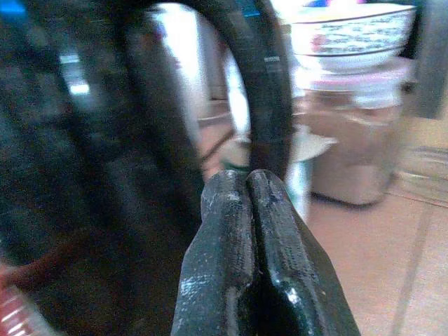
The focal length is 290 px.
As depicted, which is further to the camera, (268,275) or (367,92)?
(367,92)

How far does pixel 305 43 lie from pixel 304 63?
0.064 feet

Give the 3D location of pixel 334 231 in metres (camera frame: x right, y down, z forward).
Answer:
(0.116, 0.066, 0.293)

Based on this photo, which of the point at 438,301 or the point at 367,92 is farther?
the point at 367,92

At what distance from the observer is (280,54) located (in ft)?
0.389

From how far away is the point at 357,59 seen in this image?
0.247 meters

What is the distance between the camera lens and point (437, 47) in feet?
0.844

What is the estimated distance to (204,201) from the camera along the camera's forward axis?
0.082 meters

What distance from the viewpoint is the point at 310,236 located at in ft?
0.213

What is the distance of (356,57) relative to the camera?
0.807ft

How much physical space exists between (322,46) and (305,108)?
2.49 inches

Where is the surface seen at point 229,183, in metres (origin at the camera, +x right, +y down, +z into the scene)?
(0.001, 0.005, 0.082)

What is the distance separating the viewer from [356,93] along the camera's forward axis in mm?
256

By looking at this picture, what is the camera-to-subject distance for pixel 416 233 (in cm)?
27.8

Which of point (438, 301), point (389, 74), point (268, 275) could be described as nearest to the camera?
point (268, 275)

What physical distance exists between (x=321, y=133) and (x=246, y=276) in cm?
26.1

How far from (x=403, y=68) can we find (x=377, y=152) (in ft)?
0.268
